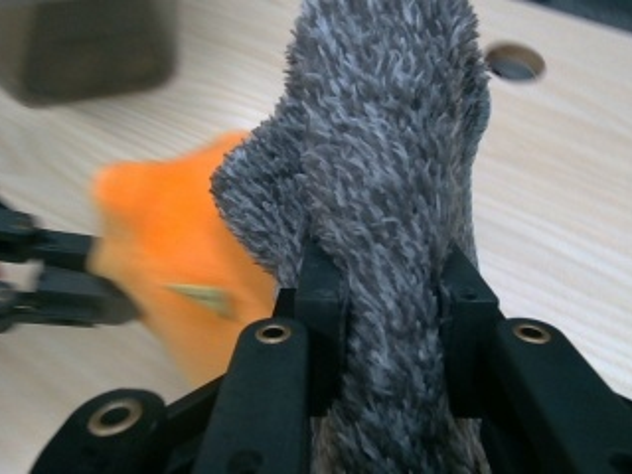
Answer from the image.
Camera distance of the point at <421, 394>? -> 0.073 m.
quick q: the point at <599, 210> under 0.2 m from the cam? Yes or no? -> No.
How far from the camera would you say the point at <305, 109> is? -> 0.086 m.
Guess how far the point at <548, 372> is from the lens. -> 0.059 m.
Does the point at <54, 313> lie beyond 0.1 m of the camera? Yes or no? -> Yes.
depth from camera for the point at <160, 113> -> 0.324 m.
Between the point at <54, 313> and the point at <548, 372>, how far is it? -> 0.157 m.
